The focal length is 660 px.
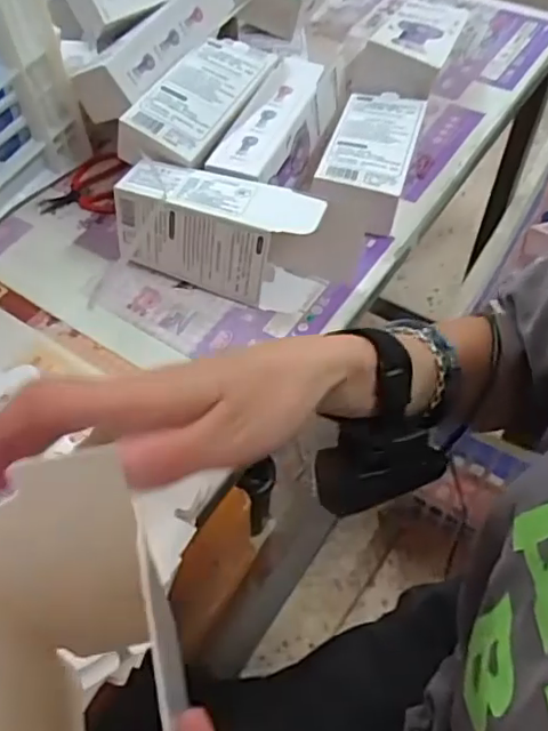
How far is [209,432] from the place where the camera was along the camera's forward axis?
10.10 inches

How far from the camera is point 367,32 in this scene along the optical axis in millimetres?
852

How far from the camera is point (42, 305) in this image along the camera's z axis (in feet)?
1.970

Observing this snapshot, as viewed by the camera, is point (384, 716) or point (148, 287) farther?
point (148, 287)

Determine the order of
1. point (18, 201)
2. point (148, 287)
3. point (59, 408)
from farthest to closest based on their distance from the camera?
point (18, 201) → point (148, 287) → point (59, 408)

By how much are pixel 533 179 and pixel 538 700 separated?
94.2 cm

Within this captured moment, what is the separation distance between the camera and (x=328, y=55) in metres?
0.812

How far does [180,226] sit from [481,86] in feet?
1.411

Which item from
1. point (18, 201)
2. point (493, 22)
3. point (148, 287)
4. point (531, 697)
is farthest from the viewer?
point (493, 22)

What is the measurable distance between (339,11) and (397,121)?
0.333m

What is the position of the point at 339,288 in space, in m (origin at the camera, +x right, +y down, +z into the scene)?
(0.059, -0.072, 0.602)

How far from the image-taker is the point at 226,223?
55.0cm

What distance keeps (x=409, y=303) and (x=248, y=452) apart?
123.9 cm

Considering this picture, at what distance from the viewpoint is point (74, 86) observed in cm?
63.3

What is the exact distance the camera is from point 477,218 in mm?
1509

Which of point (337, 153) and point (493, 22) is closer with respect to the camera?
point (337, 153)

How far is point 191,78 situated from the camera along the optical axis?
615mm

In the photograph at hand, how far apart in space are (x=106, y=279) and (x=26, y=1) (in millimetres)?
266

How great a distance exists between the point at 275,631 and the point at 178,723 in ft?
3.092

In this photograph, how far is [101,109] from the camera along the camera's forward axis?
0.644 metres

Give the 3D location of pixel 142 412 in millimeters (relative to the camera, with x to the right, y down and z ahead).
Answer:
(-52, 18, 259)

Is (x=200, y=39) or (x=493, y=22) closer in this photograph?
(x=200, y=39)

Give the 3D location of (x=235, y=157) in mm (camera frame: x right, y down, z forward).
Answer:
(-36, -192, 590)
